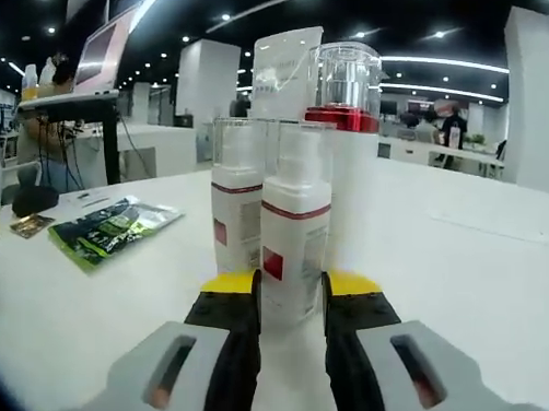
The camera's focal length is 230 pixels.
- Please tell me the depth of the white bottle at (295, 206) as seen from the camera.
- 0.097 m.
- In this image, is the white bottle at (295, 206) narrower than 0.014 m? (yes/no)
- No.
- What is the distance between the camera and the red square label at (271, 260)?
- 0.107 m.
